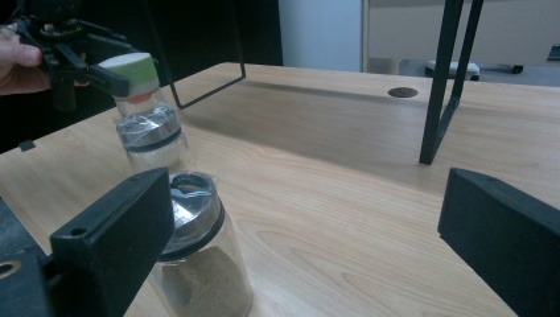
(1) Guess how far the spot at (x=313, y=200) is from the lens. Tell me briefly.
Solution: About 360 mm from the camera.
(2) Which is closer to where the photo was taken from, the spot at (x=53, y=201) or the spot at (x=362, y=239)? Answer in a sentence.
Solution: Pretty sure it's the spot at (x=362, y=239).
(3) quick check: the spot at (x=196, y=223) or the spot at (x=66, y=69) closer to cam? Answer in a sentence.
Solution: The spot at (x=196, y=223) is closest.
